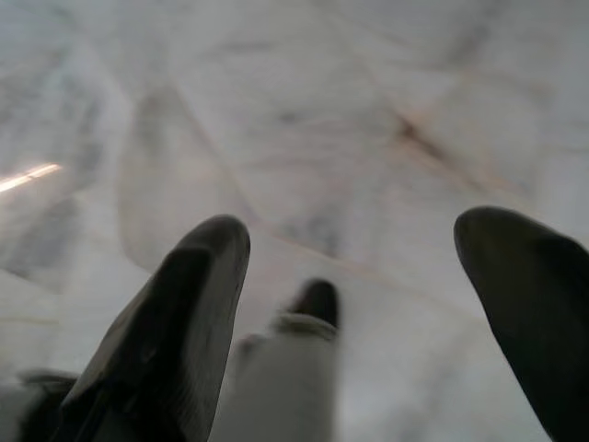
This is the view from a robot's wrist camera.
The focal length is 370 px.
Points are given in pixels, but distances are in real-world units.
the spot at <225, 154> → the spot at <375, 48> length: 0.38 metres
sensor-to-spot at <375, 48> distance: 0.76 metres
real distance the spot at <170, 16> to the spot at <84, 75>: 0.22 metres
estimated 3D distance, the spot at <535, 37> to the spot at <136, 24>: 0.84 metres
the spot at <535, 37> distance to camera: 0.78 metres
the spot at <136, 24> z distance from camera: 0.78 metres
